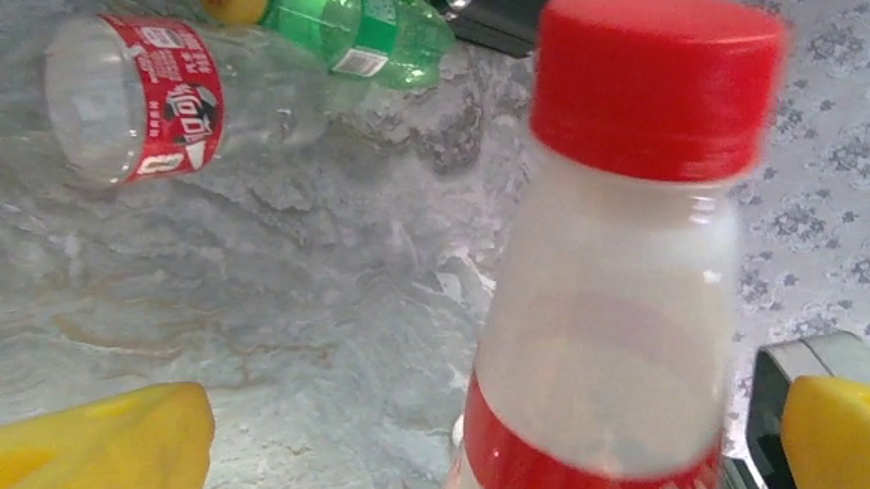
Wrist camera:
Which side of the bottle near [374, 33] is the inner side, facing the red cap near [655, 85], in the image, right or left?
Right.
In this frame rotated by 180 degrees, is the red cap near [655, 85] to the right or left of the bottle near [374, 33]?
Left.
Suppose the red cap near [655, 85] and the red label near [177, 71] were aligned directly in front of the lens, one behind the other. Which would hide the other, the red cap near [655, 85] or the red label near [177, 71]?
The red cap.
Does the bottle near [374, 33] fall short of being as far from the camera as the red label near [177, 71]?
No.
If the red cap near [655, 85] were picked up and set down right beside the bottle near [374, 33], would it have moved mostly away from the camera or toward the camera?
Away from the camera.
